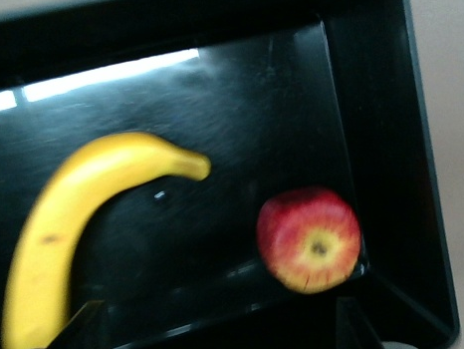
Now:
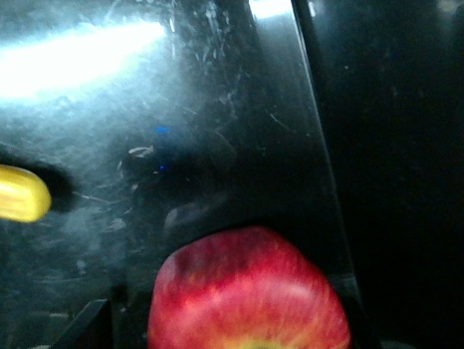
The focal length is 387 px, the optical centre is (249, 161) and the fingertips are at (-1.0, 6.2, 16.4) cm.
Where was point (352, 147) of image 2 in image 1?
[361, 147]
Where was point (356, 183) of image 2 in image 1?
[363, 166]
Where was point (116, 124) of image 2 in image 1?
[236, 131]
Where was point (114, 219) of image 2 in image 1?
[232, 182]
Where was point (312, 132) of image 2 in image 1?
[338, 138]
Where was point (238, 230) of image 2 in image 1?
[303, 187]
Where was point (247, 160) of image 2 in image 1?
[304, 152]
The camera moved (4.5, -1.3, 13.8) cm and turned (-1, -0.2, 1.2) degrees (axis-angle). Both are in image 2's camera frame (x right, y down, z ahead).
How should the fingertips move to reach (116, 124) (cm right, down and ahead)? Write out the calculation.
In image 1: (236, 131)
Lens distortion: small
Without the rotation = (236, 131) rotated by (1, 0.2, -1.2) degrees = (237, 124)
Shift in x = 237 - 116 = 121 px
Pixels from centre = 237 - 249 = -12 px
Depth = (focal length * move right - pixels from centre * move ahead) / shift = (387 * 4.5 - (-12) * 13.8) / 121 = (1741.5 - (-165.6)) / 121 = 1907.1 / 121 = 15.8 cm
Right of the camera = (x - centre x) * depth / focal length = (116 - 249) * 15.8 / 387 = -5.4 cm
Down from the camera = (y - centre y) * depth / focal length = (124 - 161) * 15.8 / 387 = -1.5 cm
Offset = (right, down, depth) - fingertips = (-5.4, -1.5, 15.8) - (-1.0, 6.2, 16.4) = (-4.4, -7.7, -0.6) cm
If I closed now, would that point be between the fingertips? no
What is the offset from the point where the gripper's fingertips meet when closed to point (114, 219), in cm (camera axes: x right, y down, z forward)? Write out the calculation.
In image 1: (232, 182)
Lens distortion: small
Without the rotation = (232, 182) rotated by (1, 0.2, -1.2) degrees = (234, 176)
Shift in x = 234 - 114 = 120 px
Pixels from centre = 234 - 249 = -15 px
Depth = (focal length * move right - pixels from centre * move ahead) / shift = (387 * 4.5 - (-15) * 13.8) / 120 = (1741.5 - (-207)) / 120 = 1948.5 / 120 = 16.2 cm
Right of the camera = (x - centre x) * depth / focal length = (114 - 249) * 16.2 / 387 = -5.7 cm
Down from the camera = (y - centre y) * depth / focal length = (219 - 161) * 16.2 / 387 = 2.4 cm
Offset = (right, down, depth) - fingertips = (-5.7, 2.4, 16.2) - (-1.0, 6.2, 16.4) = (-4.7, -3.8, -0.2) cm
If I closed now, would that point be between the fingertips? no
